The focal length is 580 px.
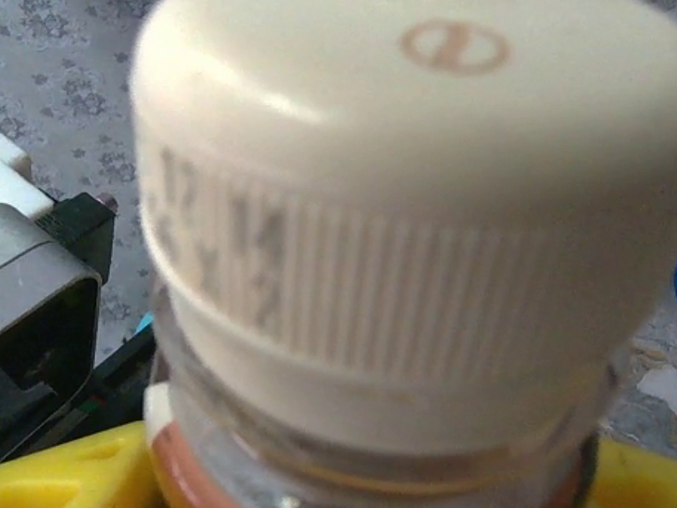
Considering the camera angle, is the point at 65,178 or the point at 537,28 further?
the point at 65,178

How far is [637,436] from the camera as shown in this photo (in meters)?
0.269

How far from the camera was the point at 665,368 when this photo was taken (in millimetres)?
267

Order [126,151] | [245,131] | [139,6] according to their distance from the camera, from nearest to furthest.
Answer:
[245,131], [139,6], [126,151]

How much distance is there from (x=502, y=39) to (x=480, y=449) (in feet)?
0.112

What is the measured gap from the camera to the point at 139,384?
0.506ft

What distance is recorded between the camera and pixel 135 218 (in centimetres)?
69.6

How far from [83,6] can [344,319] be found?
64.9cm

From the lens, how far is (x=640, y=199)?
42 mm

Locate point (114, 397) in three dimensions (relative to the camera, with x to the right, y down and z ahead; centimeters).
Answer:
(-5.8, 3.7, 15.1)

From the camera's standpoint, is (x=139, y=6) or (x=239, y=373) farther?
(x=139, y=6)

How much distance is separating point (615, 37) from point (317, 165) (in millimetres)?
26

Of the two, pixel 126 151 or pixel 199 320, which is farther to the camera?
pixel 126 151

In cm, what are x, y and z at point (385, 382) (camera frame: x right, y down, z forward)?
(0.4, 1.0, 4.6)

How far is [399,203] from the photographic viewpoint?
0.128 feet

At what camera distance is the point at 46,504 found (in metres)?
0.072

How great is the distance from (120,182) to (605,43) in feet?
2.251

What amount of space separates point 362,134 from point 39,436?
0.137 m

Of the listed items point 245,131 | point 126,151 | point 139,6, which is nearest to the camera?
point 245,131

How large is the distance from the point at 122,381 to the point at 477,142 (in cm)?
14.0

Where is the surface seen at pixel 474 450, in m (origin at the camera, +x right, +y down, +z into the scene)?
(0.012, 0.017, 0.051)

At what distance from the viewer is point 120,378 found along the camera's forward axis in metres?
0.154

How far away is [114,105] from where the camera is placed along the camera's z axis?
63.0cm
